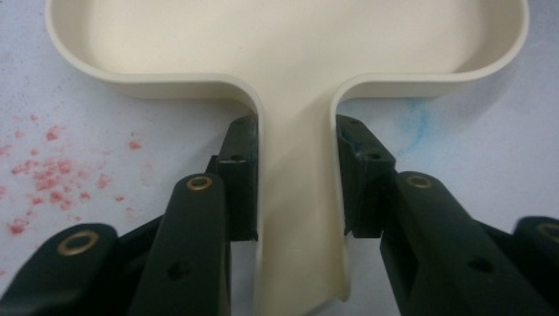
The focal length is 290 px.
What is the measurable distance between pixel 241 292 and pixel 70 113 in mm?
98

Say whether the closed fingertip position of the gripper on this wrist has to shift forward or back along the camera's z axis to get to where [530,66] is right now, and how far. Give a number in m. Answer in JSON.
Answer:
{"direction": "forward", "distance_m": 0.018}

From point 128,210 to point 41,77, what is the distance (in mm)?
68

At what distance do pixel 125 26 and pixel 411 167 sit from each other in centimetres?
12.6

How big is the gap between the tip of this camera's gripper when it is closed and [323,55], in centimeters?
3.7

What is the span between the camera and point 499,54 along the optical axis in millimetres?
95

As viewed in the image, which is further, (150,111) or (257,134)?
(150,111)

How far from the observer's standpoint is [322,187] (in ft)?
0.319

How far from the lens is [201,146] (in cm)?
11.4

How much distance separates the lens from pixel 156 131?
0.115 metres

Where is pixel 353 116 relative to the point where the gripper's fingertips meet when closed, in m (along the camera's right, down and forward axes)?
(0.024, -0.011, 0.003)

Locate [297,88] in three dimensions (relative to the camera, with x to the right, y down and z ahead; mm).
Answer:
(7, -26, 107)

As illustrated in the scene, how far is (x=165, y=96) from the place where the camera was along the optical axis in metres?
0.102

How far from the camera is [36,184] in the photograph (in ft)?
0.358

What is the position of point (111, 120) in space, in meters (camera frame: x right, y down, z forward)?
(-0.068, -0.015, 0.115)

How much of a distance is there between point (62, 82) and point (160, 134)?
47 mm

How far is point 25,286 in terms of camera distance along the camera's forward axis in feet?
0.142

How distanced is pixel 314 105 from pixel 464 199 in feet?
0.233

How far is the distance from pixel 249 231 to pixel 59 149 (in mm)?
90

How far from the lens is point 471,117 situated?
0.120 metres

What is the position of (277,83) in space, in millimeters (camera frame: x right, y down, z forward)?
(-1, -28, 107)

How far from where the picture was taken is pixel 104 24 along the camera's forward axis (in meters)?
0.110

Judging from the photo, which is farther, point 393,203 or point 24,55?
point 24,55

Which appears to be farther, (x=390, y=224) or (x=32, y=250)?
(x=32, y=250)

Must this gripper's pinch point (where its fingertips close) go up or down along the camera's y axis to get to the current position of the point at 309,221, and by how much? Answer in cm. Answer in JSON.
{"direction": "down", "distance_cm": 2.6}
